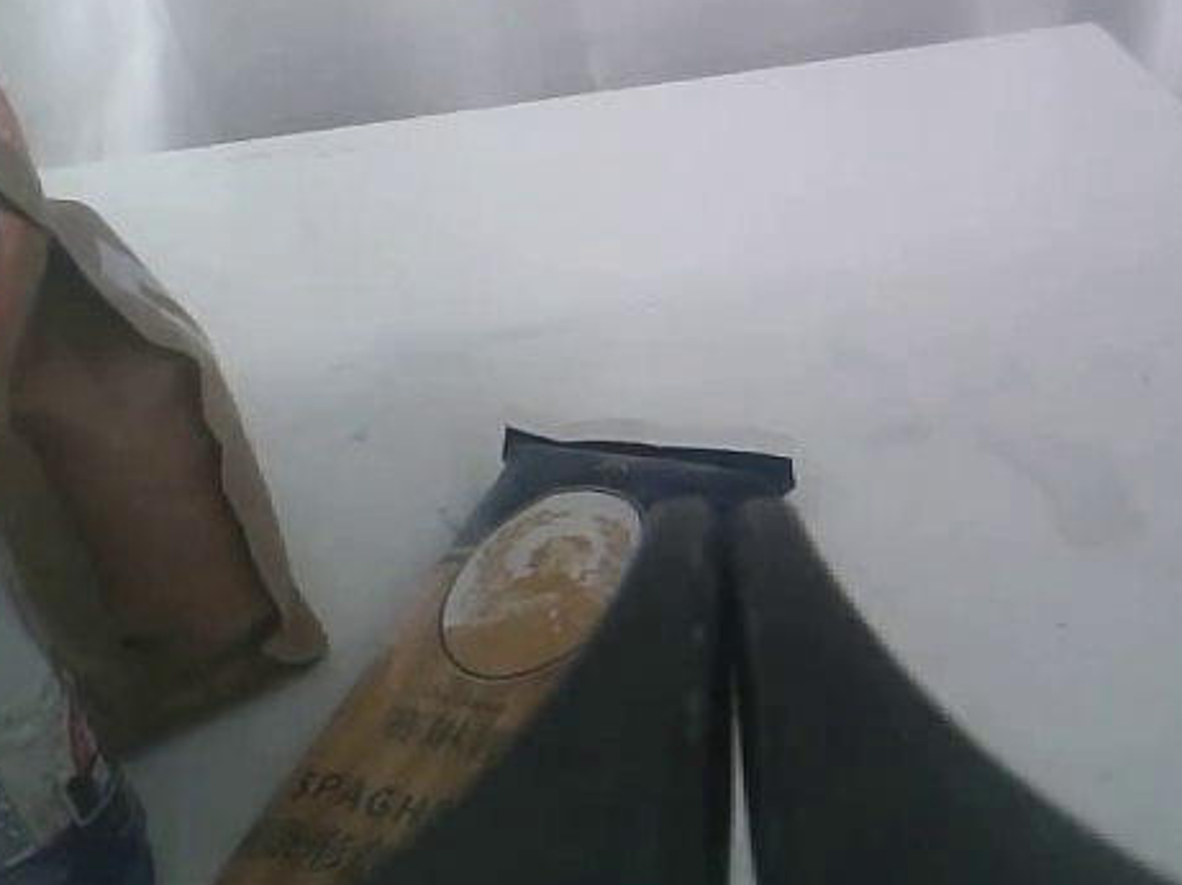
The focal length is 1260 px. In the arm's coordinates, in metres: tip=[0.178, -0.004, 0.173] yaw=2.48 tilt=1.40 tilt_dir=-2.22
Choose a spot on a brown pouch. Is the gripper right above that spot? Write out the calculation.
Brown pouch: pixel (101, 473)
Where the gripper would land: below the picture
Error right in the picture ≈ -0.156 m
Error up in the picture ≈ 0.160 m
Picture right, in the arm's axes = (cos(yaw), sin(yaw)) = (cos(2.48), sin(2.48)) = (-0.789, 0.614)
Picture up, in the arm's axes = (-sin(yaw), cos(yaw)) = (-0.614, -0.789)
Move = error right × picture right + error up × picture up = -0.156 × (-0.789, 0.614) + 0.160 × (-0.614, -0.789) = (0.025, -0.222) m
Goal = tip + move = (0.178, -0.004) + (0.025, -0.222) = (0.203, -0.226) m
Length of the move = √(0.025² + (-0.222)²) = 0.223 m
Lined up (within 0.02 m)? 0.223 ≥ 0.02, so no
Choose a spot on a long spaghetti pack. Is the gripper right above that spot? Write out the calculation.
Long spaghetti pack: pixel (460, 729)
Where the gripper would land: below the picture
Error right in the picture ≈ -0.073 m
Error up in the picture ≈ 0.125 m
Picture right, in the arm's axes = (cos(yaw), sin(yaw)) = (cos(2.48), sin(2.48)) = (-0.789, 0.614)
Picture up, in the arm's axes = (-sin(yaw), cos(yaw)) = (-0.614, -0.789)
Move = error right × picture right + error up × picture up = -0.073 × (-0.789, 0.614) + 0.125 × (-0.614, -0.789) = (-0.019, -0.143) m
Goal = tip + move = (0.178, -0.004) + (-0.019, -0.143) = (0.159, -0.147) m
Length of the move = √((-0.019)² + (-0.143)²) = 0.144 m
Lined up (within 0.02 m)? 0.144 ≥ 0.02, so no
